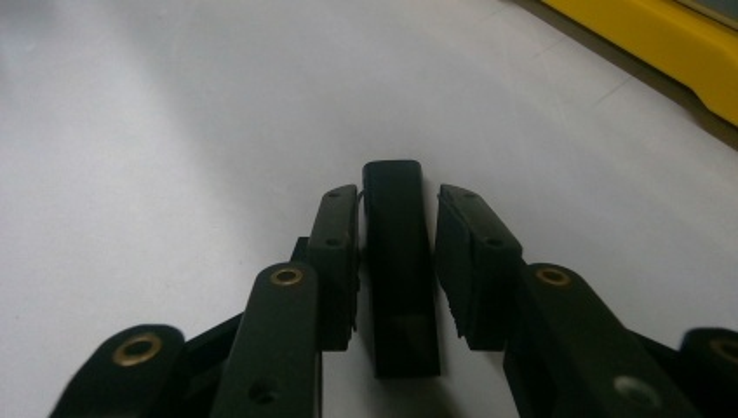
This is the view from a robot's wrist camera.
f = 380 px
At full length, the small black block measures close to 5.6 cm.
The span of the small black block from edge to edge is 1.5 cm.
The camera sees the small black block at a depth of 9.2 cm.
